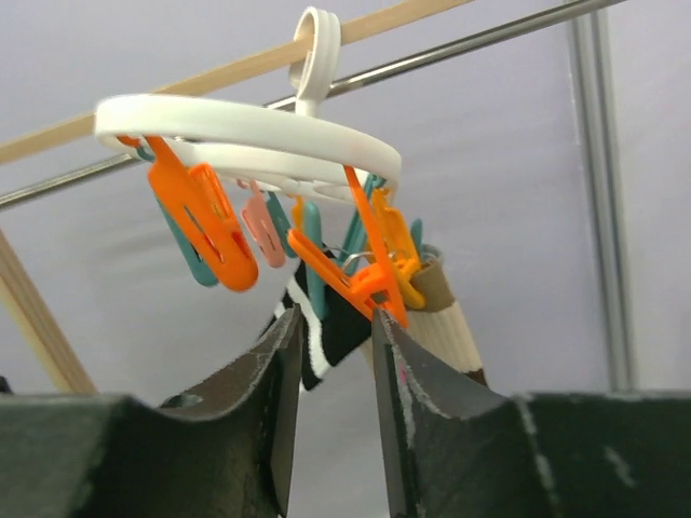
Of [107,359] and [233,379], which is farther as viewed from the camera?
[107,359]

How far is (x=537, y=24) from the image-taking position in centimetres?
27.1

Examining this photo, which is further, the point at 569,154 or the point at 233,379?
the point at 569,154

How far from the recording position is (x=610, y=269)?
1.960 ft

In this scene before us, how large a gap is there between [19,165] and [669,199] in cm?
73.4

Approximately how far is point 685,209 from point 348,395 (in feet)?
1.549

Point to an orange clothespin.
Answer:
[373, 281]

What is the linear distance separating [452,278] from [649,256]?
0.849ft

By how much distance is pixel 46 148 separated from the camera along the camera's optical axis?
299 millimetres

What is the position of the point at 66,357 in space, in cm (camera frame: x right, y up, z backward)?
(-24.1, -8.5, -36.3)

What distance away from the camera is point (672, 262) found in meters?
0.523

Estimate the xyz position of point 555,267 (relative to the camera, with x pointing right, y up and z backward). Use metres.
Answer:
(0.305, -0.010, -0.603)

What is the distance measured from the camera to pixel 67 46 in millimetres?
423

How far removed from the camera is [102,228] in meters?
0.472

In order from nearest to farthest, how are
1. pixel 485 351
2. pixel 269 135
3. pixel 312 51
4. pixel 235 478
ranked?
pixel 235 478
pixel 269 135
pixel 312 51
pixel 485 351

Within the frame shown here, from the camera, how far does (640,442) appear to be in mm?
32

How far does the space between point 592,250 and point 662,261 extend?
87 millimetres

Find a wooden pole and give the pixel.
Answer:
[162, 92]

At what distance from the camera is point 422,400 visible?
0.072m
